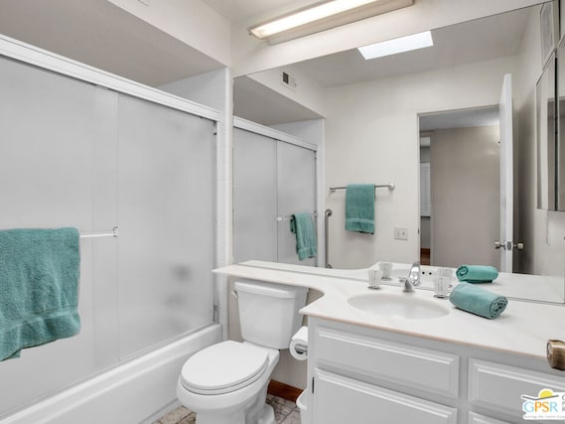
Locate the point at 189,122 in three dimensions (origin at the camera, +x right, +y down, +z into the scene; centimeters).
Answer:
(-59, -56, 206)

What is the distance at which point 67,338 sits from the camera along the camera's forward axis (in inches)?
56.2

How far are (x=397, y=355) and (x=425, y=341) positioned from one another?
0.36ft

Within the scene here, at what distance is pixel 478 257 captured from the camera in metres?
1.46

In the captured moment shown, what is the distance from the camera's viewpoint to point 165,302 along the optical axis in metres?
1.92

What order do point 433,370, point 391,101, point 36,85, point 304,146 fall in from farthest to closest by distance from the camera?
point 304,146
point 391,101
point 36,85
point 433,370

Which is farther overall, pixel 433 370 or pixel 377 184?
pixel 377 184

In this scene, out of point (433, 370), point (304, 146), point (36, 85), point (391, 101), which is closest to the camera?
point (433, 370)

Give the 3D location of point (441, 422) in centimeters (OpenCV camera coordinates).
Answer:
(52, 69, 103)

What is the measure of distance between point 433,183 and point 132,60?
1.93 metres

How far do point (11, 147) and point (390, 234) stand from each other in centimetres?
173

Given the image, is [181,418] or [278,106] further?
[278,106]

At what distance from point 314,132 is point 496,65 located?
961mm

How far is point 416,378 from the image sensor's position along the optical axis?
1074 millimetres

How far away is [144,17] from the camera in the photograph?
1641 mm

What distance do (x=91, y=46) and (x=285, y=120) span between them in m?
1.19

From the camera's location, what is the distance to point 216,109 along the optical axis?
221cm

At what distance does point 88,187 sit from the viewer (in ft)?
5.14

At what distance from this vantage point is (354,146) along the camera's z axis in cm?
181

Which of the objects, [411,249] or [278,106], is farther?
[278,106]

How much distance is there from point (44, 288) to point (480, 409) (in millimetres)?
1653

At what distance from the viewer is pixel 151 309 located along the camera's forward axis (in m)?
1.85

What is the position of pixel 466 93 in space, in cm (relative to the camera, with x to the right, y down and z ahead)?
(87, -56, 150)
